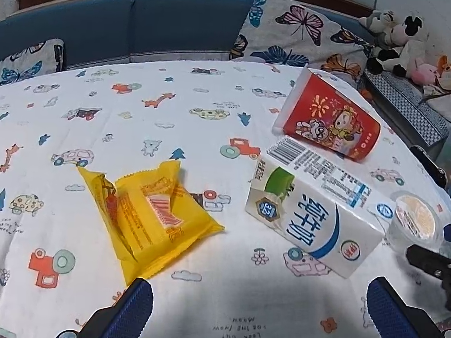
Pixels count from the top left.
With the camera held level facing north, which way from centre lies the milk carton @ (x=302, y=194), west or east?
east
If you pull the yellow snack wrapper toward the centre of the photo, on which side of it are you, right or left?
right
